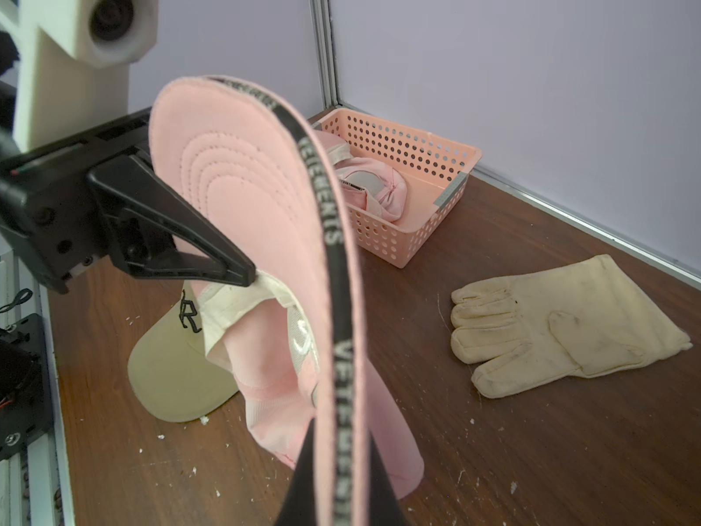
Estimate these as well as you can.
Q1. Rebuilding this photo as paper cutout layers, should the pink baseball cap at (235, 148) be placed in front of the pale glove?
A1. Yes.

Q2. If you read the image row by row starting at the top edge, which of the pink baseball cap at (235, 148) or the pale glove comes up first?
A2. The pink baseball cap.

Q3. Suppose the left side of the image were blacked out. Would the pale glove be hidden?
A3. No.

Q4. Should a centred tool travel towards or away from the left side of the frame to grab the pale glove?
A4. Away from.

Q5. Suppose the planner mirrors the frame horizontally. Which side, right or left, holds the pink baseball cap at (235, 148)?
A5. Right.

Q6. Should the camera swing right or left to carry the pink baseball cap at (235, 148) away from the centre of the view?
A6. Right.

